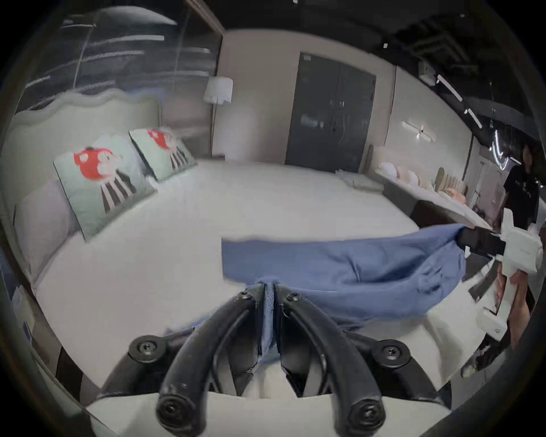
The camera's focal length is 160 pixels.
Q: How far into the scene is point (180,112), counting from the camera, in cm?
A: 147.1 cm
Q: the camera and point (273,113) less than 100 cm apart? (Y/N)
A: N
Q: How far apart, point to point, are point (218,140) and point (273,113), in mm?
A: 1065 mm
